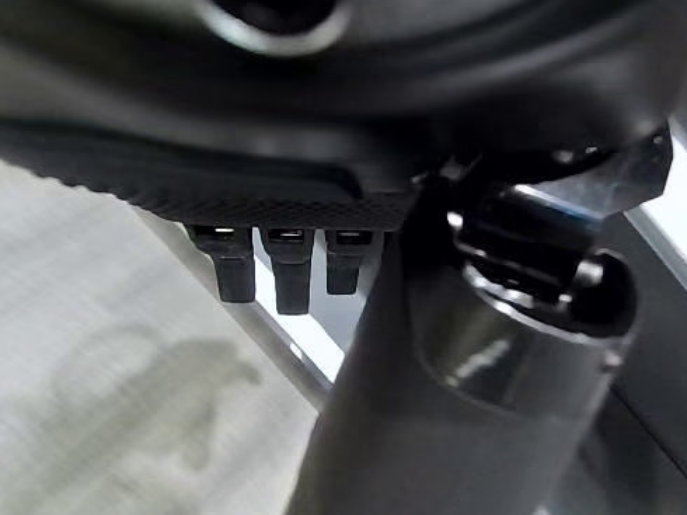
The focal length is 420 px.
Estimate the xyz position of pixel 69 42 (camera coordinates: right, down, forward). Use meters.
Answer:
(-0.029, -0.023, 0.047)

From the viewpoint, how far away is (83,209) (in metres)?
0.652

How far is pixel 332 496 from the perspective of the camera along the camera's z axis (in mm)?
75

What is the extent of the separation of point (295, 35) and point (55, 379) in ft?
2.225

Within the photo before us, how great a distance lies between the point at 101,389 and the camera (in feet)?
1.928

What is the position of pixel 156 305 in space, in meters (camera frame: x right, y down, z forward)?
(-0.278, 0.072, 0.641)

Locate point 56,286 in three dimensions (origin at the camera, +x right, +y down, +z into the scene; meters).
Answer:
(-0.403, 0.042, 0.612)

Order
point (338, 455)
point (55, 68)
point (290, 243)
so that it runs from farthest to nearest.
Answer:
point (290, 243) > point (338, 455) > point (55, 68)

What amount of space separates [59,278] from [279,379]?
0.345 metres

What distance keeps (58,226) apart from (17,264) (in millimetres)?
73

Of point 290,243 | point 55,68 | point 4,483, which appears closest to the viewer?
point 55,68

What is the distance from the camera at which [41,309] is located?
59.8cm

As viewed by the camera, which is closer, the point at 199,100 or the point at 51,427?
the point at 199,100

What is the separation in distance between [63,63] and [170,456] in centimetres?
65.0

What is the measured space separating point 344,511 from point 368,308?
1.44 inches

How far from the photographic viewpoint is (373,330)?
2.74 inches

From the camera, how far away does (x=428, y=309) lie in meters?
0.060

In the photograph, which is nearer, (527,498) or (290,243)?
(527,498)

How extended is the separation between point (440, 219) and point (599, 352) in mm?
27

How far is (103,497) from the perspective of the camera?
55.1cm

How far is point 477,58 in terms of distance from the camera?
1.86 inches

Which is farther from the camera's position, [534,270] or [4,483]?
[4,483]

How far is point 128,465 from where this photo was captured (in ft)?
1.869
